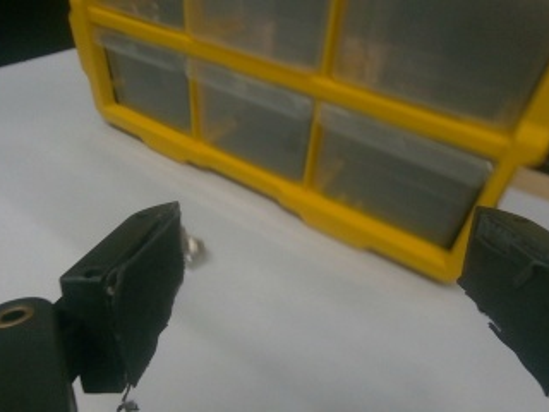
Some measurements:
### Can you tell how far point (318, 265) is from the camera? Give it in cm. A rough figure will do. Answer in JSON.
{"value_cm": 28}

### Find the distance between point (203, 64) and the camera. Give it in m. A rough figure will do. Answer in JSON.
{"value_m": 0.30}

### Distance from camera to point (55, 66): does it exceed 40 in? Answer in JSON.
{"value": false}

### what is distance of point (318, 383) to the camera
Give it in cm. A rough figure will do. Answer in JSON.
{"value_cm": 21}

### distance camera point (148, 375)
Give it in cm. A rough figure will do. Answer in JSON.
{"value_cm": 21}

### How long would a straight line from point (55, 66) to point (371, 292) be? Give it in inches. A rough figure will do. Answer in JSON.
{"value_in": 21}

